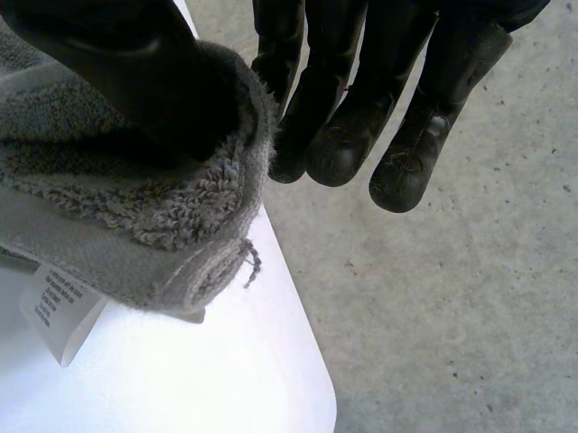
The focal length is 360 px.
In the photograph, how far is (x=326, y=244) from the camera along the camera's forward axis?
24.43 inches

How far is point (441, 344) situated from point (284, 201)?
14.01 inches

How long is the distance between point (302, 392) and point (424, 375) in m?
0.231

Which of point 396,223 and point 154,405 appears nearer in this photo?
point 154,405

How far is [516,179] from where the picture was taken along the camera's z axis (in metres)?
0.525

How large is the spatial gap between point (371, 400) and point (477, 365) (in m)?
0.191

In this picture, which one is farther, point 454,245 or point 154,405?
point 454,245

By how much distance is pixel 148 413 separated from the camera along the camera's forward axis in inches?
10.44

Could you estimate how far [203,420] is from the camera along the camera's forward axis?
30.9cm

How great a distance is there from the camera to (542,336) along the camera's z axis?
1.786 feet

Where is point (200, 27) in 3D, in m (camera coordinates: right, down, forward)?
(-0.152, -0.331, 0.628)

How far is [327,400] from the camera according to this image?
60.1 cm

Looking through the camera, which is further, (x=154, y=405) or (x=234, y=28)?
(x=234, y=28)

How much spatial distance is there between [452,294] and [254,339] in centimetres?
33.6

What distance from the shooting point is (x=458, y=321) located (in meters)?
0.577

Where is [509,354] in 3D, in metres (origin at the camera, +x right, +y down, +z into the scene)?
(0.357, 0.226, 0.561)

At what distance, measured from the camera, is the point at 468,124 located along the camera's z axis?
20.97 inches

